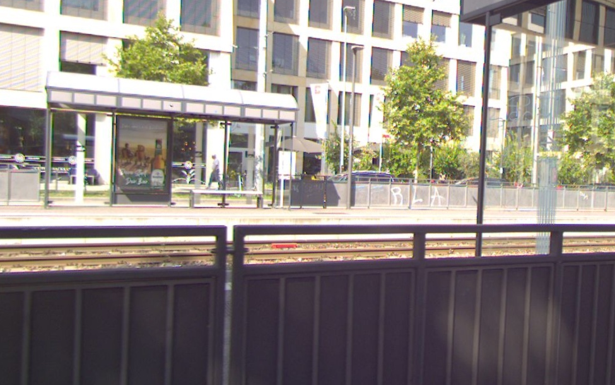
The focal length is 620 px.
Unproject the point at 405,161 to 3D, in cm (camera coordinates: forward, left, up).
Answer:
(3977, -637, 192)

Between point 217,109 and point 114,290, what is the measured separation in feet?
34.1

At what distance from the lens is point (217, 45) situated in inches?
1381

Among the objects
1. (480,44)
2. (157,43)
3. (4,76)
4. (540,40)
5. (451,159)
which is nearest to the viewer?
(540,40)

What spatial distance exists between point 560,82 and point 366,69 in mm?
27527

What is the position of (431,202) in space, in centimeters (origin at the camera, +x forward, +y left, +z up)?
(1960, -398, -31)

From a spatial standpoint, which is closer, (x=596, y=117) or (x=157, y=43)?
(x=157, y=43)

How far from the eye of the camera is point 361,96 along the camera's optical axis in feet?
164

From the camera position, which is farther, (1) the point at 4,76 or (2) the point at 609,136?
(2) the point at 609,136

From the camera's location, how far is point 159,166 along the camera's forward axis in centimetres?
1670

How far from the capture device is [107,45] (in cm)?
3331

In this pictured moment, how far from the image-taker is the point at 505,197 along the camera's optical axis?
20.7 metres

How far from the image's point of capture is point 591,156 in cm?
3680

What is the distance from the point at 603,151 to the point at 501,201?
61.7 ft

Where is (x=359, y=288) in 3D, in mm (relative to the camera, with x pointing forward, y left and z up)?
(5693, -482, -841)

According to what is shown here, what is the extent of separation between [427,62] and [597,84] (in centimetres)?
1200

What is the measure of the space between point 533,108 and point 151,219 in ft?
32.7

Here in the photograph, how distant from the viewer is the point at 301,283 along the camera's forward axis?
5858 mm

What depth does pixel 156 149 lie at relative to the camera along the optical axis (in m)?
16.7

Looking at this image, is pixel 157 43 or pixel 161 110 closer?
pixel 161 110

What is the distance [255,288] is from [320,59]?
149 feet

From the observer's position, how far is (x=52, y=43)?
3246 centimetres

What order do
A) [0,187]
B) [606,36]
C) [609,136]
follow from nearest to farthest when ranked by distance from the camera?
[606,36]
[0,187]
[609,136]
